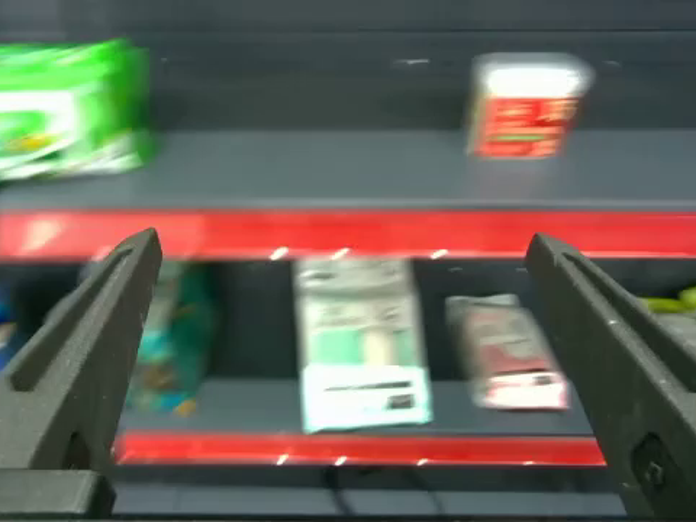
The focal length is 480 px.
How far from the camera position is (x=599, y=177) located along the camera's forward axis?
0.449 meters

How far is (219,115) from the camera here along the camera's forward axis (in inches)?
22.55

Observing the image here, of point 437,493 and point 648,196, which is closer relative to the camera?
point 648,196

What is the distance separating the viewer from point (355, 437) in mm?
712

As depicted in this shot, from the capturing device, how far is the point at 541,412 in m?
0.739

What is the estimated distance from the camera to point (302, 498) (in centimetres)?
100.7

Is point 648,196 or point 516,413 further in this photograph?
point 516,413

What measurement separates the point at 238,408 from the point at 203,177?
1.436ft

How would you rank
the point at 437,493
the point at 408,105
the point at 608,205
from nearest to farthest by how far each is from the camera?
1. the point at 608,205
2. the point at 408,105
3. the point at 437,493

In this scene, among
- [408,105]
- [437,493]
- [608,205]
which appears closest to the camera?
[608,205]

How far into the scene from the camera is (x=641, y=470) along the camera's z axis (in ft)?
0.297

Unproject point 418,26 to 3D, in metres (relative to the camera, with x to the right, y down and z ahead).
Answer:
(0.092, -0.311, 0.643)

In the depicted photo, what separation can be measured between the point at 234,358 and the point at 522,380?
0.472m

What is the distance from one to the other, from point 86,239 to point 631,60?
714mm

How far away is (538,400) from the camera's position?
0.730 meters

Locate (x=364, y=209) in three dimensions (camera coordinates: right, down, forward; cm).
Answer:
(1.4, -4.5, 42.3)

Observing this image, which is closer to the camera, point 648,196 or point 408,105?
point 648,196

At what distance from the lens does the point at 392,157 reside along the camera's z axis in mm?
491

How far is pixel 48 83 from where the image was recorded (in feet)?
1.290

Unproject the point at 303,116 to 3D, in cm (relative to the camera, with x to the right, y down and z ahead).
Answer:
(-5.3, -17.2, 56.9)

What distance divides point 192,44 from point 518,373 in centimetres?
68.4

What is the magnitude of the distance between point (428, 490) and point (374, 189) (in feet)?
2.734

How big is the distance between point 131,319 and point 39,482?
5.0 cm
